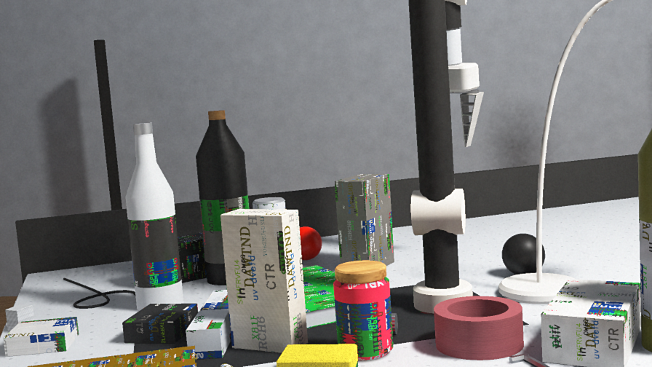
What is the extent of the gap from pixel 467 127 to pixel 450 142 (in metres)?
0.312

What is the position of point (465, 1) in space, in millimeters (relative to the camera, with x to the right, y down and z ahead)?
(243, -318, 1309)

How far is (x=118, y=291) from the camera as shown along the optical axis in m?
1.344

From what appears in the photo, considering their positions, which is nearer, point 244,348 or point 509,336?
point 509,336

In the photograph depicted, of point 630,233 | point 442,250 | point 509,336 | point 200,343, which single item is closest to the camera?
point 509,336

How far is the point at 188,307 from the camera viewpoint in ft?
3.614

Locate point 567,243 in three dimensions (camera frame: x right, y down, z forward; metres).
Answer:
(0.480, 0.119, 1.489)

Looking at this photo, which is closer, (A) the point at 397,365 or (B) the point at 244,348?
(A) the point at 397,365

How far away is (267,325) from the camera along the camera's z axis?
38.29 inches

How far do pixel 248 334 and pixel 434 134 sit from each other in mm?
376

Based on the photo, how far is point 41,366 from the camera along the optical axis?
0.913 m

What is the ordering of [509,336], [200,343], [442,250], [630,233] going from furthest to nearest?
1. [630,233]
2. [442,250]
3. [200,343]
4. [509,336]

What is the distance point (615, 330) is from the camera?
0.833 metres

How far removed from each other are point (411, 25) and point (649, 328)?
1.645 feet

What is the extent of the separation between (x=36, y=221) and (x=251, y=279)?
30.26 inches

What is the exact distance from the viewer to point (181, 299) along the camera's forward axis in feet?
4.054

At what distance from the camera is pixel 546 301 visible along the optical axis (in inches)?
43.24

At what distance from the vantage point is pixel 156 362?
0.897m

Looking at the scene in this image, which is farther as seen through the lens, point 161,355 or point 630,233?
point 630,233

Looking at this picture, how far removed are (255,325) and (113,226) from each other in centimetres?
72.1

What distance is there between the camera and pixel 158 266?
47.22 inches

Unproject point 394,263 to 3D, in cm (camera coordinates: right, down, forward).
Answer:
(12.9, 15.2, 142.0)

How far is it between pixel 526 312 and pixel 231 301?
1.376 feet
